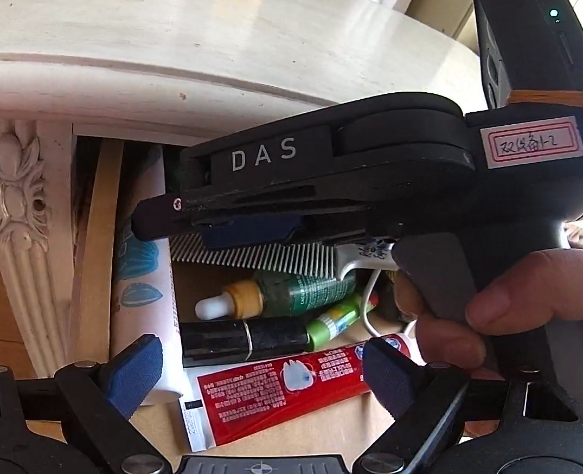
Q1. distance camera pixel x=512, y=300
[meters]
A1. 0.107m.

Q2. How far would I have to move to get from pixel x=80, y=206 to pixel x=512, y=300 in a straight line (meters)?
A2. 0.223m.

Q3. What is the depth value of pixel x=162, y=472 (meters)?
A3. 0.057m.

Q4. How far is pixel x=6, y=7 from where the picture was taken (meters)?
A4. 0.138m.

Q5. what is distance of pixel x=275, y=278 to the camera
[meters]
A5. 0.216m.

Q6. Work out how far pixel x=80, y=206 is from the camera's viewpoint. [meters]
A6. 0.218m.

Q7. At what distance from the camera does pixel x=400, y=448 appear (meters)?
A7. 0.065m.

